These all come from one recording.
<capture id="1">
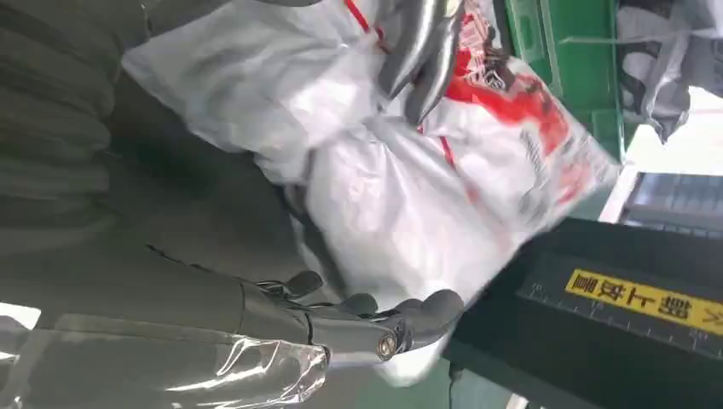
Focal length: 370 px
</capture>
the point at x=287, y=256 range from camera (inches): 9.4
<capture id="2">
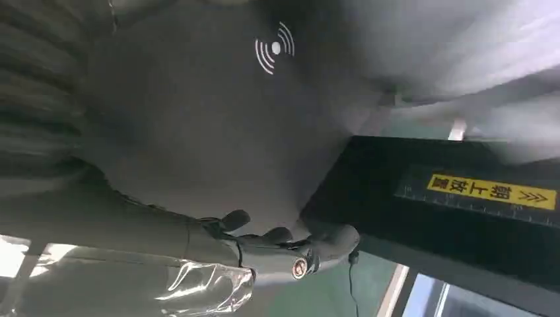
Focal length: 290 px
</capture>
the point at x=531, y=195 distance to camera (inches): 8.2
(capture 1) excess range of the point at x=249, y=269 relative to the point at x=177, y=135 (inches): 1.6
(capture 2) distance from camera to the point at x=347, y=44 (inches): 13.5
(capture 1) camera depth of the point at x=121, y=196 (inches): 6.9
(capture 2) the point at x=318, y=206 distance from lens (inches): 12.5
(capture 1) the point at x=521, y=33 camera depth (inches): 13.1
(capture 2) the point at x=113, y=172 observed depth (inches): 7.5
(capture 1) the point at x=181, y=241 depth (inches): 7.7
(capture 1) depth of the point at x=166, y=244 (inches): 7.5
